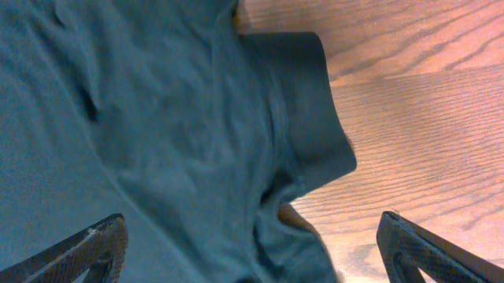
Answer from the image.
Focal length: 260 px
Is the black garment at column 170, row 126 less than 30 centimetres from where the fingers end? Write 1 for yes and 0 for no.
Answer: 1
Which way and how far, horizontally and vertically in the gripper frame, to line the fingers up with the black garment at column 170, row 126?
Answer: 8.7 centimetres left; 3.0 centimetres down
